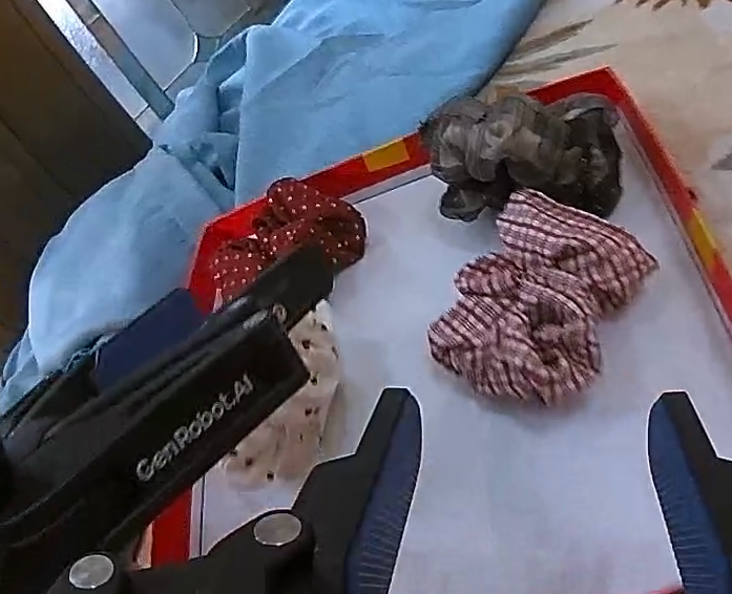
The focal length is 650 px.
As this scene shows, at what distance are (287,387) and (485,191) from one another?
6.76 inches

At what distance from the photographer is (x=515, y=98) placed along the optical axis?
10.56 inches

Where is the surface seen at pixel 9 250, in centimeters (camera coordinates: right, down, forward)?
(-57.5, -5.8, 91.3)

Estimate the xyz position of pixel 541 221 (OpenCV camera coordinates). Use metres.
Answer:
(0.070, -0.030, 0.251)

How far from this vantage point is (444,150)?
29.5 cm

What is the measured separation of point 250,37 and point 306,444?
497 millimetres

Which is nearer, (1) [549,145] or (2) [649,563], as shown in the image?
(2) [649,563]

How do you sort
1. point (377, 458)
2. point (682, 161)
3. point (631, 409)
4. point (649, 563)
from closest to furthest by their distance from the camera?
point (377, 458), point (649, 563), point (631, 409), point (682, 161)

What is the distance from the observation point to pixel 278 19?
742mm

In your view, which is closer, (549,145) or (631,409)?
(631,409)

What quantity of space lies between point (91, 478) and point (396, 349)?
0.626 ft

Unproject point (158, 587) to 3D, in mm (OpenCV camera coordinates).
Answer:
(-31, 39, 80)

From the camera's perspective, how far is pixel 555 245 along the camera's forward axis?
241 mm

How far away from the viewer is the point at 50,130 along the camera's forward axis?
0.904m

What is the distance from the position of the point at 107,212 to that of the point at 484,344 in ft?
1.419

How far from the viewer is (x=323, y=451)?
0.931 ft

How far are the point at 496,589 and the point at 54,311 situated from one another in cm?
42.9

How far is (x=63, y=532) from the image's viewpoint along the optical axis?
11.7 centimetres

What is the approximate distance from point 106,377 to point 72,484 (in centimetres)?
11.5

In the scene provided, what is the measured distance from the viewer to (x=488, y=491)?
0.770ft

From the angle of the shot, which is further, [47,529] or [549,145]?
[549,145]

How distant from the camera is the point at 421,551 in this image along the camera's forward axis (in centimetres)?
23.5

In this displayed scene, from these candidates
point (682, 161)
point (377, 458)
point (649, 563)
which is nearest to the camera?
point (377, 458)
